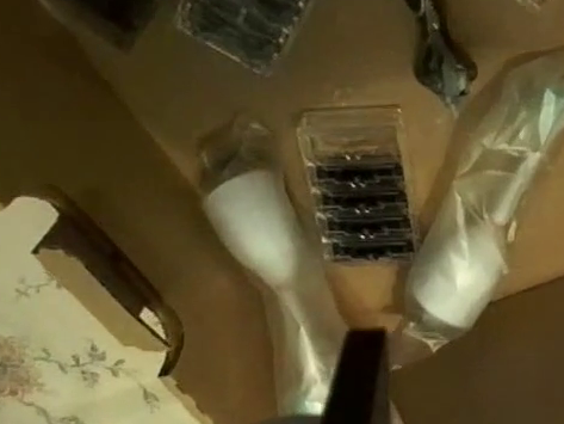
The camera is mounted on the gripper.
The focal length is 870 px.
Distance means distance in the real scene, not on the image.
Quick check: how far is the point at [157, 118] from the point at [17, 49]? Spell it out.

Seventy-one millimetres.

How far are the point at [355, 137] and the point at [141, 374] from each other? Spell it out.

One hundred ninety-two millimetres.

Which is more close to camera, the point at [157, 118] or the point at [141, 374]?

The point at [157, 118].

Has the point at [445, 190] got more than 200 millimetres of space between it and the camera?

Yes.

With the point at [17, 49] as zero, what's the depth of the point at [228, 287]? Spell it out.

Fifty-six millimetres.

Could you estimate how far the point at [355, 137] is from the camera? Spell it out.

Three hundred ninety-nine millimetres.

Has the point at [481, 327] got more than 1000 millimetres of space between it and the camera?

No.

